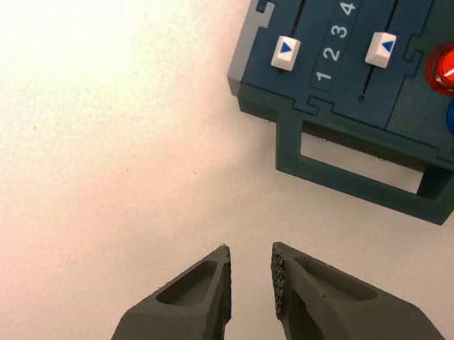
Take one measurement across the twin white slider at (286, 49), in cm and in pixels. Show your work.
Actual span ≈ 1.9 cm
Edge pixels: (280, 69), (290, 38)
Apparent span = √((290 − 280)² + (69 − 38)²) = 33 px
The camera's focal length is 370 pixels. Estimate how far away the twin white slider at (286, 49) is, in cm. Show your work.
Distance from the camera = focal length × actual span / apparent span = 370 × 1.9 / 33 = 21.3 cm
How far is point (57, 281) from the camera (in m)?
0.36
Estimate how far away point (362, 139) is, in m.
0.25
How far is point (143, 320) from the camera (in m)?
0.08
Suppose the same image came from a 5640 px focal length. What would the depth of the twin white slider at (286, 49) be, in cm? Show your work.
Distance from the camera = focal length × actual span / apparent span = 5640 × 1.9 / 33 = 324.7 cm
